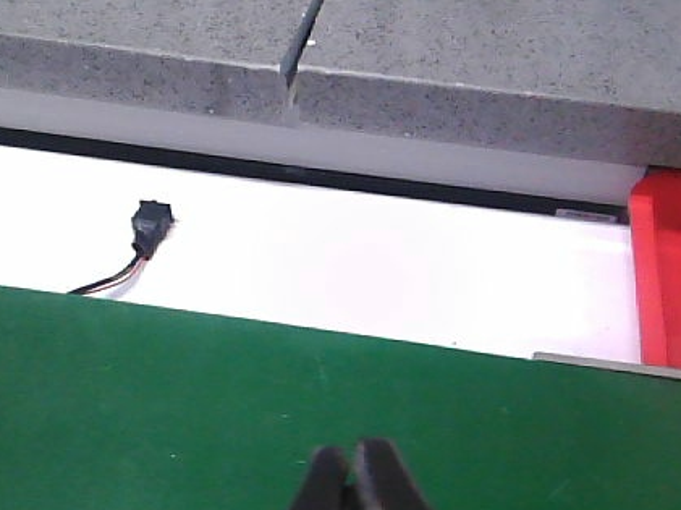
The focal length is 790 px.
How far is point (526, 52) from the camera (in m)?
0.476
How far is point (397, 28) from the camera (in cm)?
49.4
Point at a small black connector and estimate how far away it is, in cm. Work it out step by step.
Position in the image: (151, 222)
Opposite edges: (136, 253), (161, 203)
Size in pixels = √((161 - 136)² + (253 - 203)²) = 56 px
Actual size ≈ 3.7 cm
Depth = focal length · actual size / size in pixels = 790 · 3.7 / 56 = 52.2 cm
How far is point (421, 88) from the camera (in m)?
0.457
